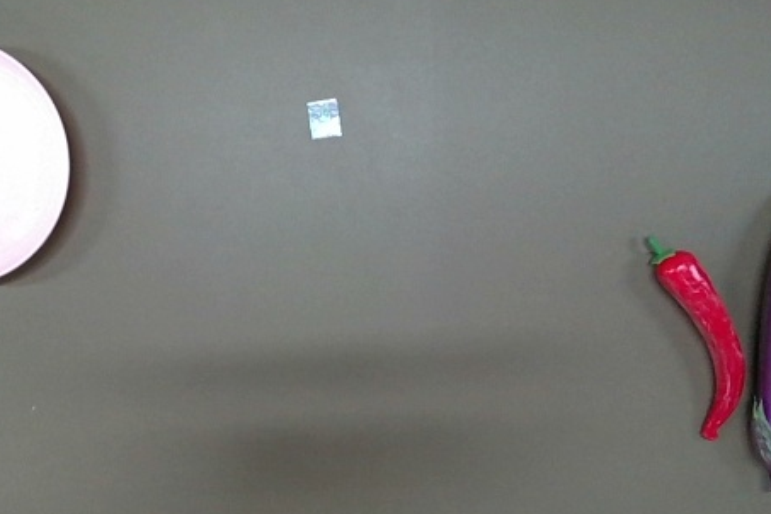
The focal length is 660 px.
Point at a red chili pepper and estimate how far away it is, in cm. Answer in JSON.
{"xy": [681, 273], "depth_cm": 51.3}
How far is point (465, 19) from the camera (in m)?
0.516
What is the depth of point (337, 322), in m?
0.550
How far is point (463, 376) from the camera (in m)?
0.550
